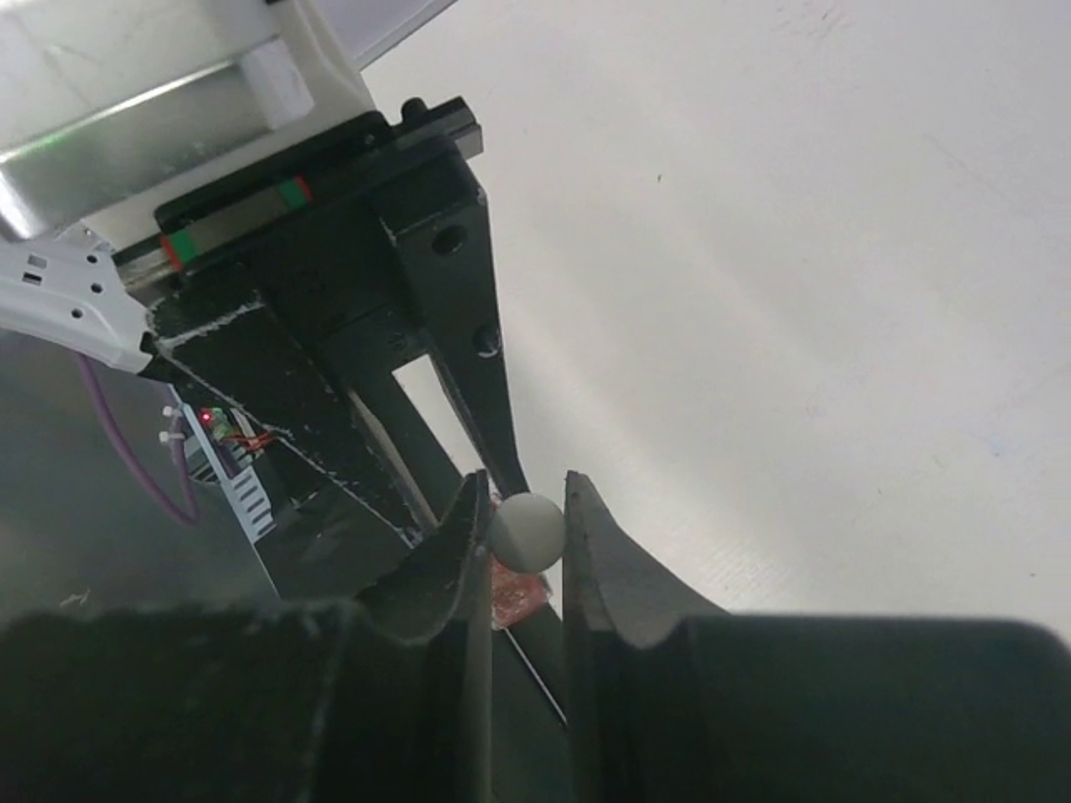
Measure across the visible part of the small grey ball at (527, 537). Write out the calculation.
Real size ≈ 1.5 cm
Opposite edges: (527, 494), (527, 572)
Size in pixels = 572 - 494 = 78 px
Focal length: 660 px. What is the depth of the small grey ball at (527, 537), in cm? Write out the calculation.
Depth = focal length * real size / size in pixels = 660 * 1.5 / 78 = 12.7 cm
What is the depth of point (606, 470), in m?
0.475
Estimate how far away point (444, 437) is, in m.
0.507
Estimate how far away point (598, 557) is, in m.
0.094
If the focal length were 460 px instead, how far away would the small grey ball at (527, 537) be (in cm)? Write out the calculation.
Depth = focal length * real size / size in pixels = 460 * 1.5 / 78 = 8.8 cm
